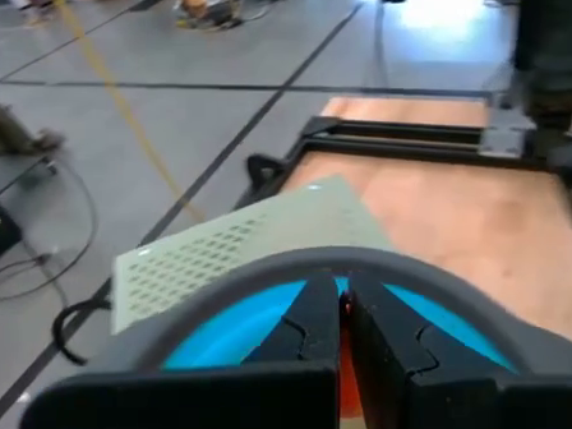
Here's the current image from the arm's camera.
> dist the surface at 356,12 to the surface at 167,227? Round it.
Estimated: 2.9 m.
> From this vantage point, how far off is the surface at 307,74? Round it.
Somewhere near 3.1 m.
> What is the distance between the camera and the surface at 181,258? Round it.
It's roughly 0.4 m from the lens.
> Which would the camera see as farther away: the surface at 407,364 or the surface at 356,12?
The surface at 356,12 is farther.
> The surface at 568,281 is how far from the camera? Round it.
0.4 m, roughly.
